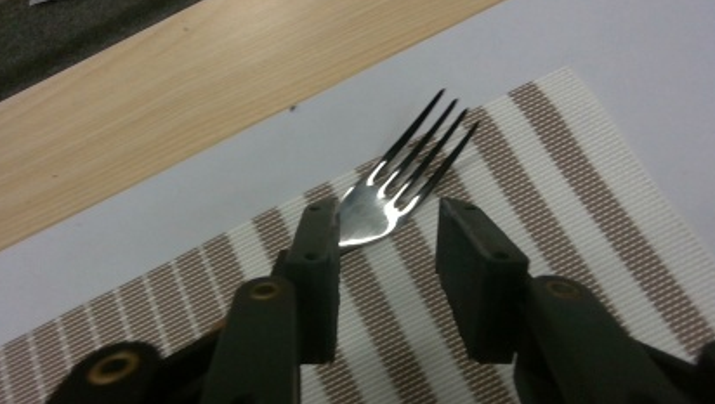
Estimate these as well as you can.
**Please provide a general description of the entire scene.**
A silver fork rests on a woven placemat with brown and off-white stripes, which lies on a pale surface. A strip of light wood runs along the upper left, with a dark area beyond it. Two black gripper fingers extend into view from the bottom.

**For this image, determine the depth of the spot at (620, 13).**
6.2 inches.

**Which is closer to where the photo was taken from, the spot at (526, 307) or the striped placemat @ (545, 203)?**
The spot at (526, 307).

**what depth is the silver fork @ (400, 184) at**
5.8 inches.

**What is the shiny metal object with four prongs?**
A fork

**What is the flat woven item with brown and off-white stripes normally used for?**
Protecting a table during meals

